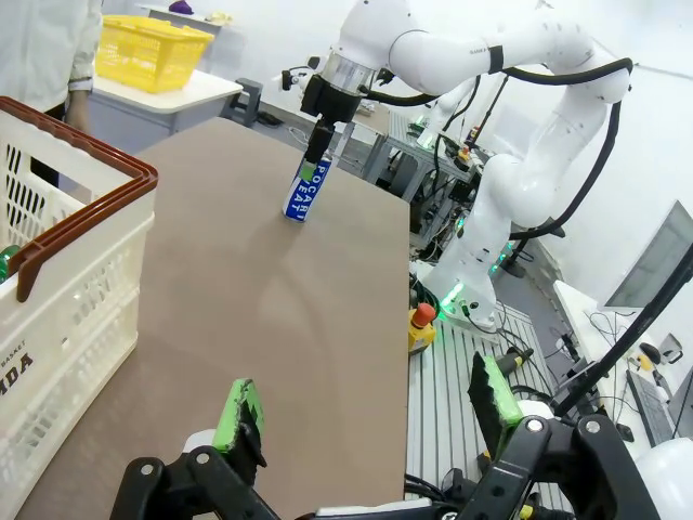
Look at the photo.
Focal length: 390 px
Question: How far from the camera would you say the basket wall @ (65,282) is?
Answer: 20.4 cm.

Question: I need to know: is the can @ (304,190) nearer the camera than the surface at (505,145) is?
Answer: Yes.

Question: Measure the can @ (304,190) to the basket wall @ (65,282), straight line.
Answer: 52.1 cm.

Question: The surface at (657,298) — depth?
Answer: 48.0 cm.

